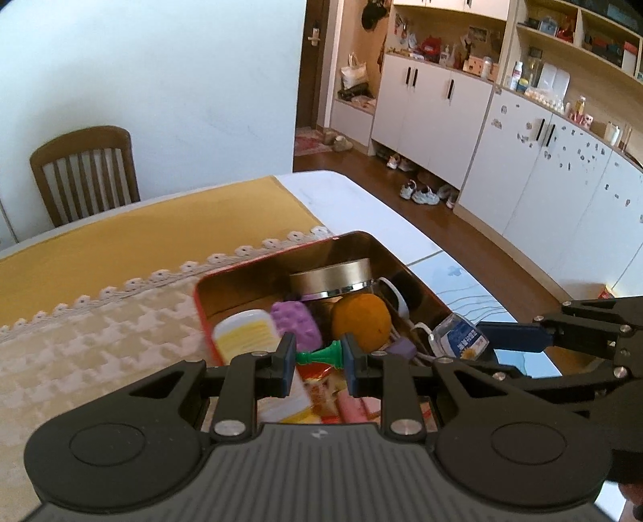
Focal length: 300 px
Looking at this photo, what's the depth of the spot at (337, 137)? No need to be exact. Around 2593 millimetres.
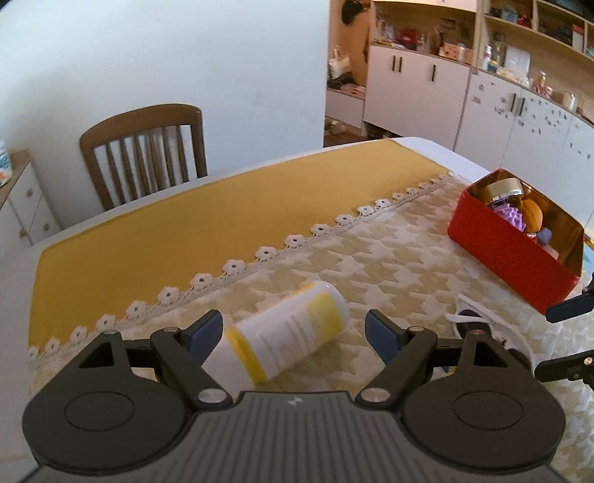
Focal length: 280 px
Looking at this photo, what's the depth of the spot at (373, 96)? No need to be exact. Around 2246 millimetres.
